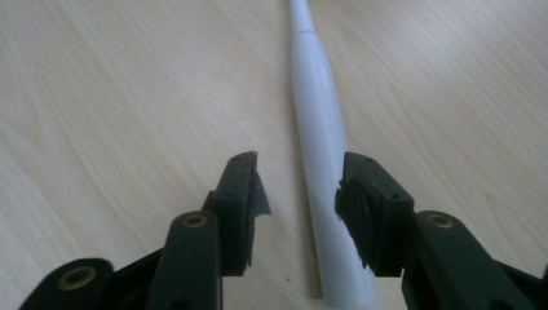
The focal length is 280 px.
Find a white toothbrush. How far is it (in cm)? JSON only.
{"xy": [319, 144], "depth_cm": 15.5}
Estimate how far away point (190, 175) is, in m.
0.153
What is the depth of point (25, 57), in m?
0.155
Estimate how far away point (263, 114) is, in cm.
17.1
